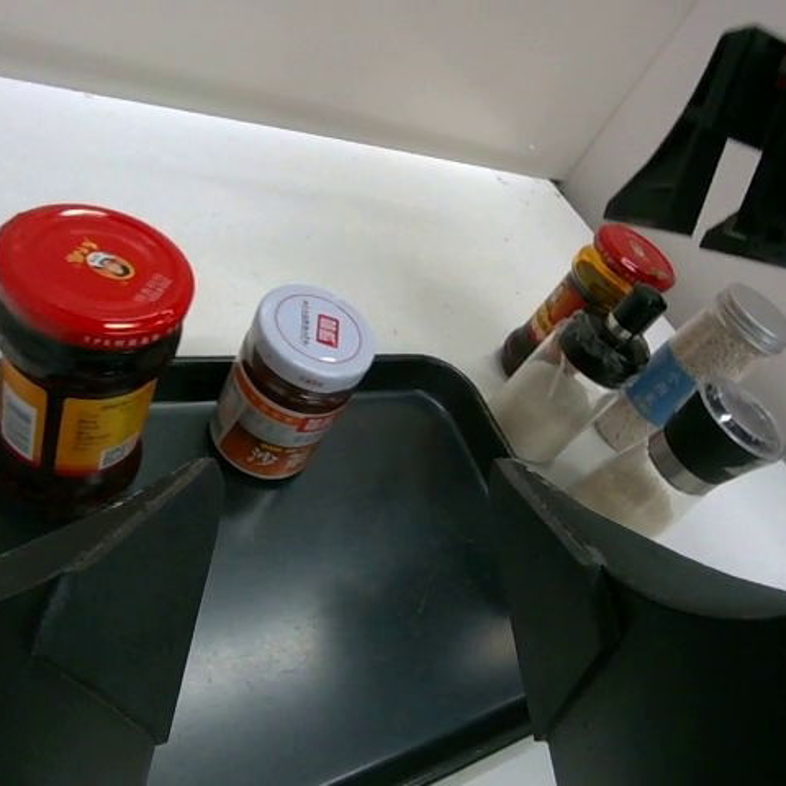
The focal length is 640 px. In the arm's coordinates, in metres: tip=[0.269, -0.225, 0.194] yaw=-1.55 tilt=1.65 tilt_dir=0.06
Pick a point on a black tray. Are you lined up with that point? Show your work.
Black tray: pixel (354, 654)
Going straight down, the gripper lands at: (175, 716)
Gap right in the picture ≈ 0.080 m
Gap up in the picture ≈ 0.041 m
Picture right, in the arm's axes = (cos(yaw), sin(yaw)) = (cos(-1.55), sin(-1.55)) = (0.021, -1.000)
Picture up, in the arm's axes = (-sin(yaw), cos(yaw)) = (1.000, 0.021)
Move = gap right × picture right + gap up × picture up = 0.080 × (0.021, -1.000) + 0.041 × (1.000, 0.021) = (0.043, -0.079) m
Target = tip + move = (0.269, -0.225) + (0.043, -0.079) = (0.312, -0.304) m
Length of the move = √(0.043² + (-0.079)²) = 0.090 m
Lined up (within 0.02 m)? 0.090 ≥ 0.02, so no
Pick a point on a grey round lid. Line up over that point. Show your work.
Grey round lid: pixel (747, 311)
Going straight down, the gripper lands at: (175, 716)
Gap right in the picture ≈ 0.296 m
Gap up in the picture ≈ 0.256 m
Picture right, in the arm's axes = (cos(yaw), sin(yaw)) = (cos(-1.55), sin(-1.55)) = (0.021, -1.000)
Picture up, in the arm's axes = (-sin(yaw), cos(yaw)) = (1.000, 0.021)
Move = gap right × picture right + gap up × picture up = 0.296 × (0.021, -1.000) + 0.256 × (1.000, 0.021) = (0.262, -0.291) m
Target = tip + move = (0.269, -0.225) + (0.262, -0.291) = (0.531, -0.516) m
Length of the move = √(0.262² + (-0.291)²) = 0.392 m
Lined up before moving (within 0.02 m)? 0.392 ≥ 0.02, so no
